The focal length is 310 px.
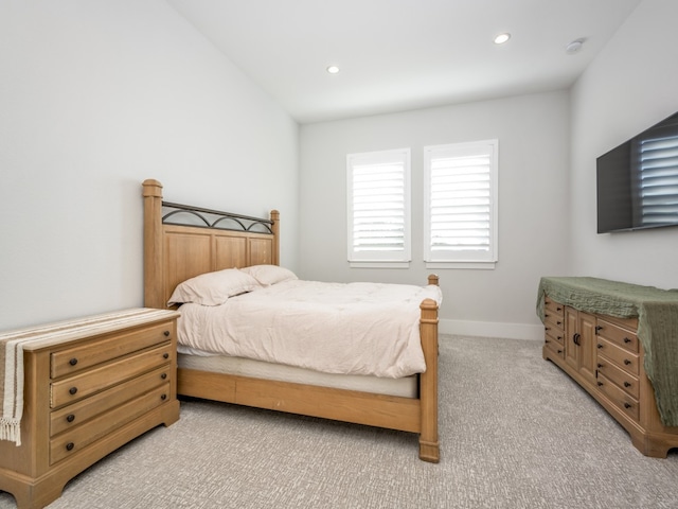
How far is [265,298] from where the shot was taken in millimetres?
2330

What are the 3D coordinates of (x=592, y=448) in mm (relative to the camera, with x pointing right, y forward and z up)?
(1421, 1716, -1083)

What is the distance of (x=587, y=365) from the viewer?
230cm

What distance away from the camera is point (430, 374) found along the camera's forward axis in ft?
5.27

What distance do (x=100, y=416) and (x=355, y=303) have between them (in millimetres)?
1523

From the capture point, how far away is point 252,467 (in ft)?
5.14

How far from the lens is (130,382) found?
1.69m

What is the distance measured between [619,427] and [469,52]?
3.25m

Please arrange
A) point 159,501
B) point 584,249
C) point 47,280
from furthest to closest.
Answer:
1. point 584,249
2. point 47,280
3. point 159,501

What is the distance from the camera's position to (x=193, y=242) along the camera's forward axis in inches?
101

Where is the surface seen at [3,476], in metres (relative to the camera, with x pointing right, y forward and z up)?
(-1.45, 1.33, -0.96)

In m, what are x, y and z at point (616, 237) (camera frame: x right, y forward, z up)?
(2.46, 2.72, 0.16)

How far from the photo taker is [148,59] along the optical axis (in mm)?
2270

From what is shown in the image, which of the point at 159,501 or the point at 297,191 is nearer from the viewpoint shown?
the point at 159,501

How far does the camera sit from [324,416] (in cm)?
182

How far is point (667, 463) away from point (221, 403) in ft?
8.65

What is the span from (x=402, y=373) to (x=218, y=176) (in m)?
2.46

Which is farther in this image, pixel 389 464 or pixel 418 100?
pixel 418 100

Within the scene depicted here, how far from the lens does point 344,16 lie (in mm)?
2510

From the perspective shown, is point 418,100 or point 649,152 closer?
point 649,152

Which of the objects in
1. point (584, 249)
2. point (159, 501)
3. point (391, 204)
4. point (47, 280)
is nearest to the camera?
point (159, 501)

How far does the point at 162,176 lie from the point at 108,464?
6.18ft

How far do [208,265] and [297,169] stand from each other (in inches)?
94.5
